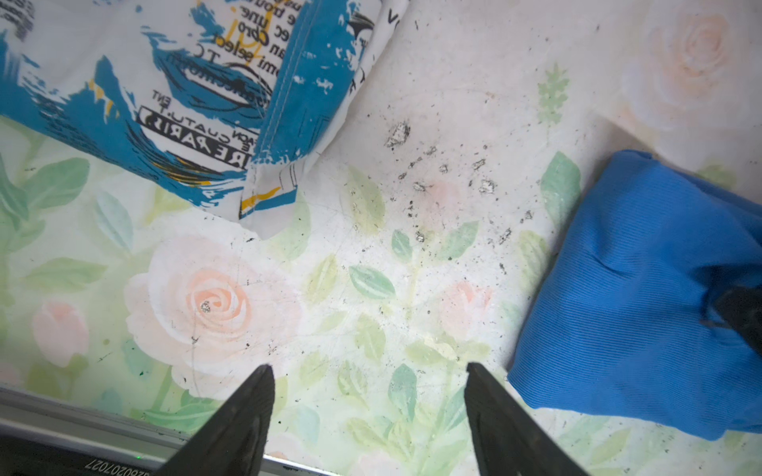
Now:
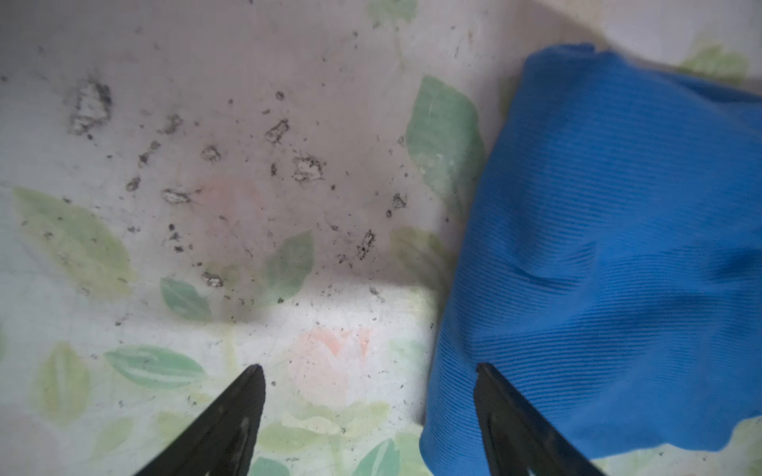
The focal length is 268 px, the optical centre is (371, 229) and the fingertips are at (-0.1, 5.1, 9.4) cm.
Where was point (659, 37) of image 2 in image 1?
[684, 155]
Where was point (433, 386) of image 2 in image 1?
[527, 333]
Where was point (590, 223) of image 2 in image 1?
[641, 239]
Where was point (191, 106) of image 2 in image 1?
[443, 144]
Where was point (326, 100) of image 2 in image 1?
[506, 153]
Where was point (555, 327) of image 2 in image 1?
[611, 308]
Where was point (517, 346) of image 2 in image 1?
[588, 313]
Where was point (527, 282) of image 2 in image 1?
[605, 269]
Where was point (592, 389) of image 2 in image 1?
[629, 352]
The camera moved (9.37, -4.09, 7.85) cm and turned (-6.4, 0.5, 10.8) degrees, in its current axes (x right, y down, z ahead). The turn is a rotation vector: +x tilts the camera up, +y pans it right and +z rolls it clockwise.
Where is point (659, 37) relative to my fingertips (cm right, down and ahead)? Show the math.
Match in image 1: (684, 155)
Lens distortion: small, but non-square pixels can throw off triangulation
Depth by eye ≈ 10.8 cm
Right of the camera ≈ 11.7 cm
Down from the camera ≈ -7.3 cm
From the fingertips = (right, down, depth) − fingertips = (11.7, -7.3, 10.8) − (-0.1, 5.1, 9.4) = (11.8, -12.4, 1.4) cm
Would closing now pinch that exact spot? no
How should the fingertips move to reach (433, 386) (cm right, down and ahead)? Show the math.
Match in image 1: (527, 333)
Lens distortion: small
Corrected for the turn = (527, 333) rotated by (6.4, -0.5, -10.8) degrees = (533, 270)
Shift in y = 270 − 386 = -116 px
Pixels from centre = 270 − 229 = 41 px
Depth = (focal length × move down − pixels from centre × move ahead) ÷ shift = (268 × (-4.09) − 41 × 7.85) ÷ (-116) = (-1096.12 − 321.85) ÷ (-116) = -1417.97 ÷ (-116) = 12.2 cm
Right of the camera ≈ 2.8 cm
Down from the camera ≈ 6.7 cm
From the fingertips = (right, down, depth) − fingertips = (2.8, 6.7, 12.2) − (-0.1, 5.1, 9.4) = (2.9, 1.6, 2.8) cm
Would closing now pinch that exact spot? no
